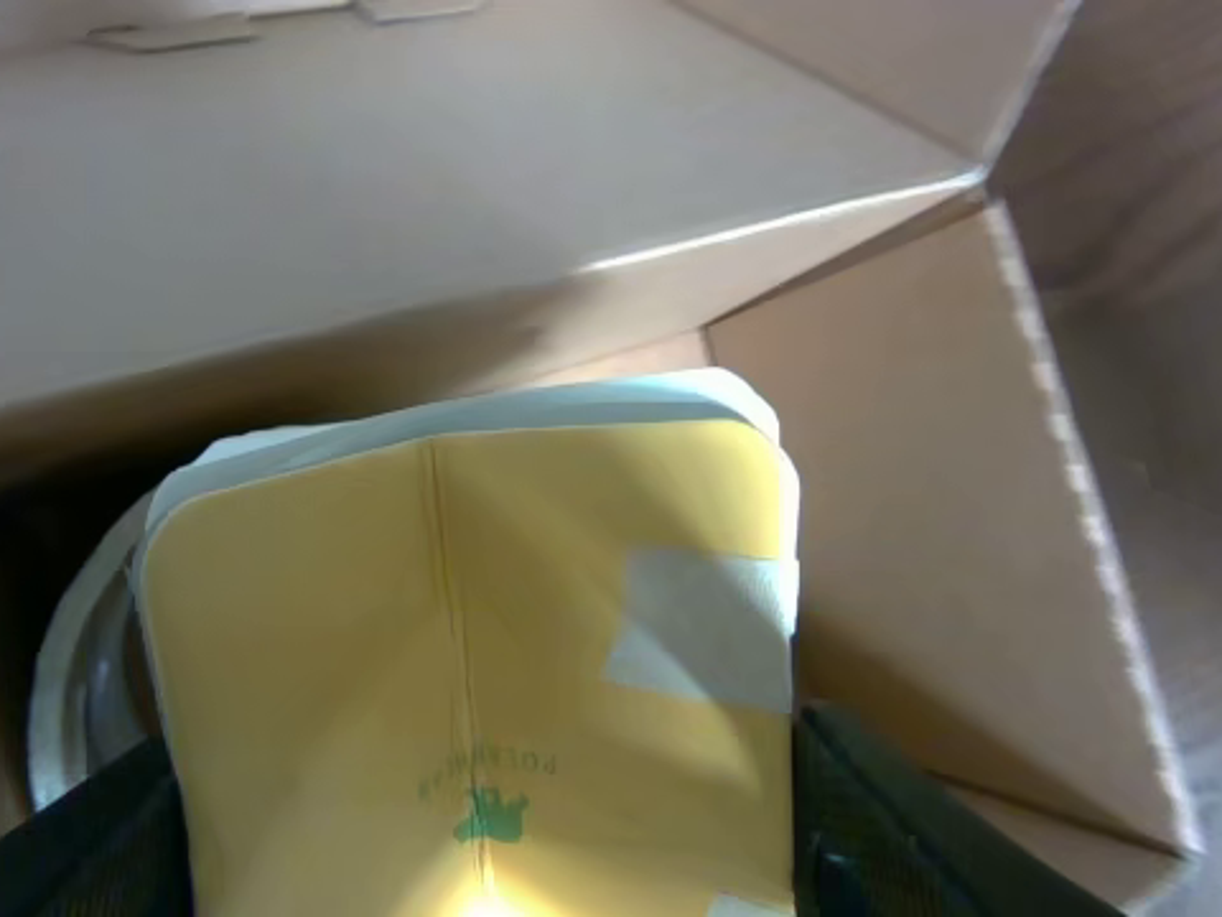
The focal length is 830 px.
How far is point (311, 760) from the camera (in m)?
0.078
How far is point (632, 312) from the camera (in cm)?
18.1
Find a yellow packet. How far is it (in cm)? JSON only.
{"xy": [472, 666], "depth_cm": 8.3}
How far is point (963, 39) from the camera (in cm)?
15.1
